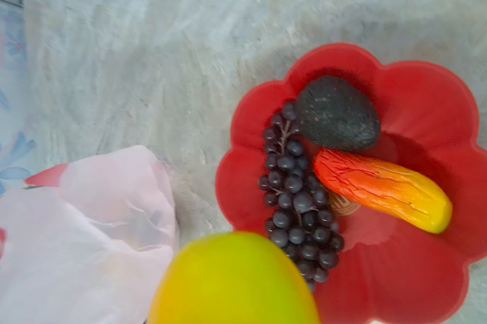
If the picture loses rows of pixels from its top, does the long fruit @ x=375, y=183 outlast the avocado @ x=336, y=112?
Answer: yes
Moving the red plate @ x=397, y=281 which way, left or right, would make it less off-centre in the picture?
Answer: left
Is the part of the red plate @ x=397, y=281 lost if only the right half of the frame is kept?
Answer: no
